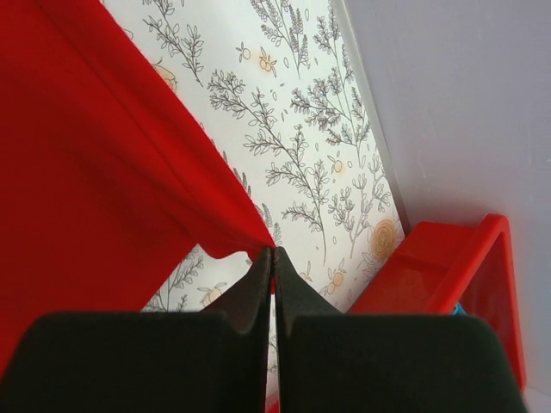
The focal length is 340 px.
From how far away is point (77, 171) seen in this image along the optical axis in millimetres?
150

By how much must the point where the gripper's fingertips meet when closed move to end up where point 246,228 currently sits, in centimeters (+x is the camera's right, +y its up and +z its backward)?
(-1.2, 1.1, -1.2)

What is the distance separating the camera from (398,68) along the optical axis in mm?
271

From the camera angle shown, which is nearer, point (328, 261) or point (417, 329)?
point (417, 329)

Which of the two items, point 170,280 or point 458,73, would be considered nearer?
point 170,280

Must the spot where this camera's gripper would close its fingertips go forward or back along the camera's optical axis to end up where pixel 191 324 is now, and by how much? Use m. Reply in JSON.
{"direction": "back", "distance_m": 0.116}

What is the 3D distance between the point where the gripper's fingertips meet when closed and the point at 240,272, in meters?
0.076

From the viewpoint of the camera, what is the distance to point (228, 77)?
7.61 inches

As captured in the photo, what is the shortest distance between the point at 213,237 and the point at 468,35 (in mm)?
212

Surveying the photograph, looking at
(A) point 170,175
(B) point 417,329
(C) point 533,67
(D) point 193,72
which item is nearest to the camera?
(B) point 417,329

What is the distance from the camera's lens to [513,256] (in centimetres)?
31.3

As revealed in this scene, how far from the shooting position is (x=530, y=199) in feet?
0.873

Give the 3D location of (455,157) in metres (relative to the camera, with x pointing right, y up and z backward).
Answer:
(0.154, 0.046, -0.286)

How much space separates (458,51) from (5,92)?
0.263m

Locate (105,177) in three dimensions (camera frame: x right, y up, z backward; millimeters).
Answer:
(-80, 15, -157)

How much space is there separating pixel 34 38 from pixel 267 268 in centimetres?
13.0

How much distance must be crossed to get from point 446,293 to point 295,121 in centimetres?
16.6

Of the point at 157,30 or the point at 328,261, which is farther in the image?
the point at 328,261

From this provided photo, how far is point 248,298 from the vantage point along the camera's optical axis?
0.288 feet

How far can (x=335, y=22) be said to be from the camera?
23.8 centimetres

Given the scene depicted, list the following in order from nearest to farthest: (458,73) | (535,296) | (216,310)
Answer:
(216,310), (458,73), (535,296)

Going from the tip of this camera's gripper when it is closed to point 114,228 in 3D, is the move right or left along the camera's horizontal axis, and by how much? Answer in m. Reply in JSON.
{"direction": "left", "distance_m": 0.077}

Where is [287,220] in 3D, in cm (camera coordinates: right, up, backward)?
(0.9, -0.7, -23.8)

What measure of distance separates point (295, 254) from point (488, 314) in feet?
0.829

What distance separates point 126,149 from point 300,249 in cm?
14.1

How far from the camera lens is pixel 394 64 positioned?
0.887 feet

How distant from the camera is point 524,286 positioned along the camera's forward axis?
325 millimetres
